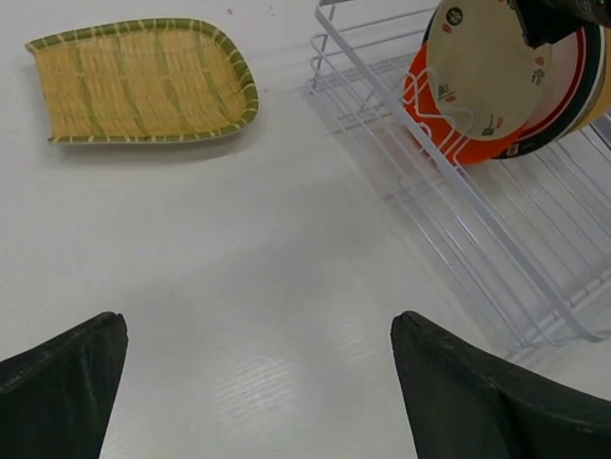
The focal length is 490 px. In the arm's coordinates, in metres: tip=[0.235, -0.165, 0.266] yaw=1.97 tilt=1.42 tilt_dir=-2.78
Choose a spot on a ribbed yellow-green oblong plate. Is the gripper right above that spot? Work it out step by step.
Ribbed yellow-green oblong plate: at (152, 78)
Where the gripper would land: (192, 453)
Offset right in the picture ~ -0.075 m
Offset up in the picture ~ 0.365 m
Picture right, in the arm's axes = (cos(yaw), sin(yaw)) = (cos(1.97), sin(1.97)) = (-0.389, 0.921)
Picture up, in the arm's axes = (-sin(yaw), cos(yaw)) = (-0.921, -0.389)
Move = offset right * picture right + offset up * picture up = -0.075 * (-0.389, 0.921) + 0.365 * (-0.921, -0.389) = (-0.307, -0.211) m
Goal = tip + move = (0.235, -0.165) + (-0.307, -0.211) = (-0.072, -0.376) m
Distance to move = sqrt((-0.307)**2 + (-0.211)**2) = 0.373 m
Lined up (within 0.02 m)? 0.373 >= 0.02, so no
